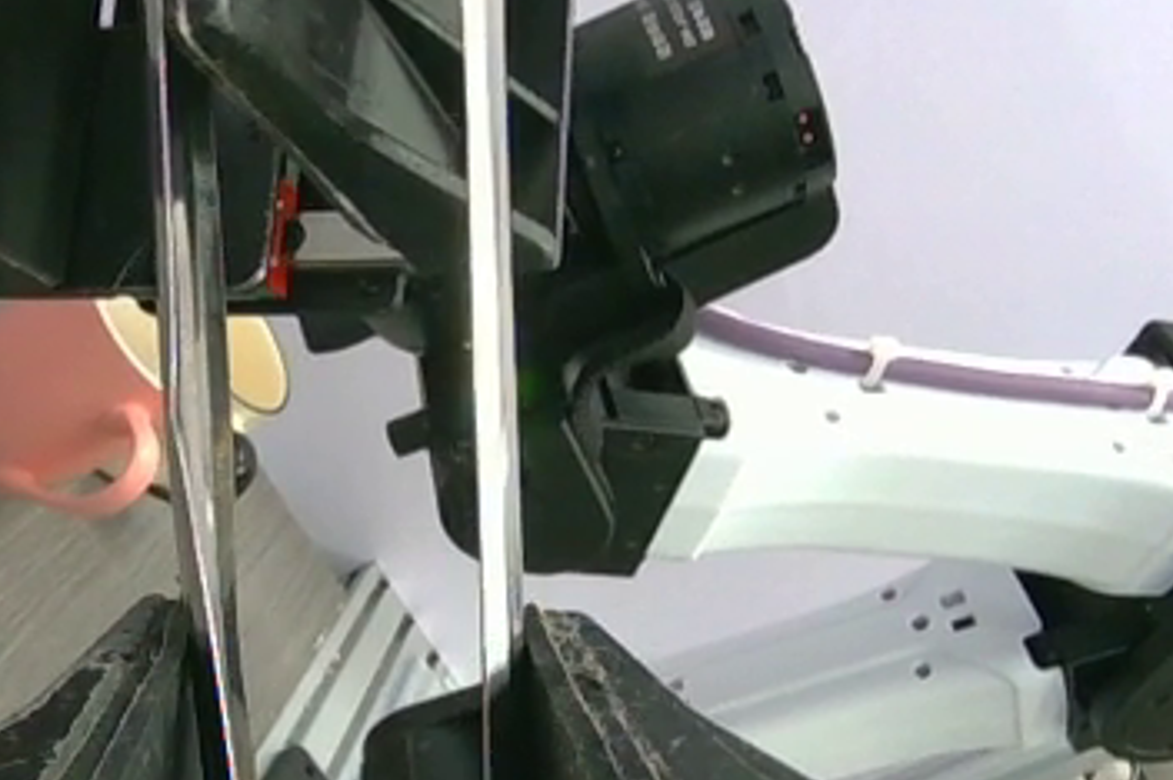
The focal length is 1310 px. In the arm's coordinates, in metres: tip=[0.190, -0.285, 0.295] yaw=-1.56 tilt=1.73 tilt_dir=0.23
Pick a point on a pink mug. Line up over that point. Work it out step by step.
Pink mug: at (48, 405)
Where the gripper would land: below the picture
Error right in the picture ≈ 0.061 m
Error up in the picture ≈ 0.339 m
Picture right, in the arm's axes = (cos(yaw), sin(yaw)) = (cos(-1.56), sin(-1.56)) = (0.011, -1.000)
Picture up, in the arm's axes = (-sin(yaw), cos(yaw)) = (1.000, 0.011)
Move = error right × picture right + error up × picture up = 0.061 × (0.011, -1.000) + 0.339 × (1.000, 0.011) = (0.340, -0.057) m
Target = tip + move = (0.190, -0.285) + (0.340, -0.057) = (0.530, -0.342) m
Distance to move = √(0.340² + (-0.057)²) = 0.345 m
Lined up to begin with (within 0.02 m)? 0.345 ≥ 0.02, so no
